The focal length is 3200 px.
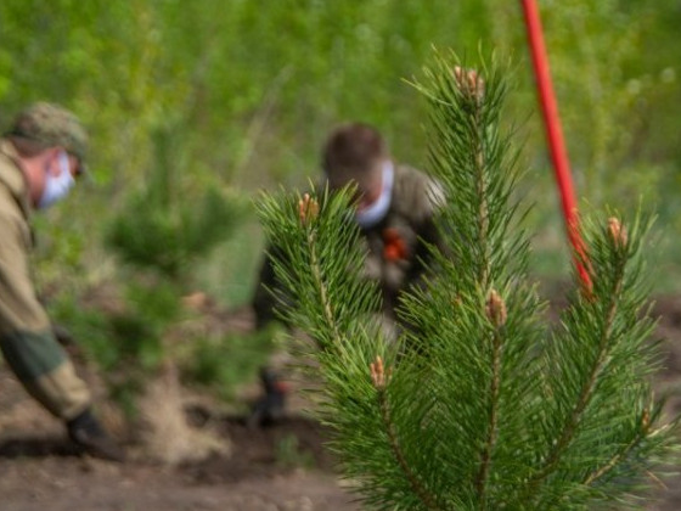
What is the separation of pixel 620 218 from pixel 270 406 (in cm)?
998

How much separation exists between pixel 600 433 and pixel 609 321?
38cm

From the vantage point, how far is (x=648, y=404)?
5.96 m

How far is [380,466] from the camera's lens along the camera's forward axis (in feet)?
19.6

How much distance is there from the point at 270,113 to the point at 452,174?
27.4 metres

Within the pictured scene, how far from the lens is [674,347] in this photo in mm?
19021

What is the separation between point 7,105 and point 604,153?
814cm

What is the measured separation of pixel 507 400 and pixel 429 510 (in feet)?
1.44

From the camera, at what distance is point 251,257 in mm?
29290

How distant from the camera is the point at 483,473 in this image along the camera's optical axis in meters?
5.86

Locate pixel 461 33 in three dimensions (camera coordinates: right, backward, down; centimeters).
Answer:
(108, -2861, -199)

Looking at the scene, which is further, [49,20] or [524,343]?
[49,20]

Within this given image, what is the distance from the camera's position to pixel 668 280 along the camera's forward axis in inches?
1021

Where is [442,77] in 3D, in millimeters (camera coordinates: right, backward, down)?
(177, -5557, -310)

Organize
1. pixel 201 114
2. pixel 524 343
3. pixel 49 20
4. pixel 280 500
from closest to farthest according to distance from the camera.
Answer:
1. pixel 524 343
2. pixel 280 500
3. pixel 49 20
4. pixel 201 114

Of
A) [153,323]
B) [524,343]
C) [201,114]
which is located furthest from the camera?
[201,114]

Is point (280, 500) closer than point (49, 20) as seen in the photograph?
Yes

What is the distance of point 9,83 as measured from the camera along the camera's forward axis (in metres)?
16.4

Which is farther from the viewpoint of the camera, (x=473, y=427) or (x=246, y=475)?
(x=246, y=475)

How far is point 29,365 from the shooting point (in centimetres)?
1299

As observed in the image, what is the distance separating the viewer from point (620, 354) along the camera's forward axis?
5.67m

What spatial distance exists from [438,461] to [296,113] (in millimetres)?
25338

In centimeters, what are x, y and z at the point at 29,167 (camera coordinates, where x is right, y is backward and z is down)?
(-131, -1341, -37)
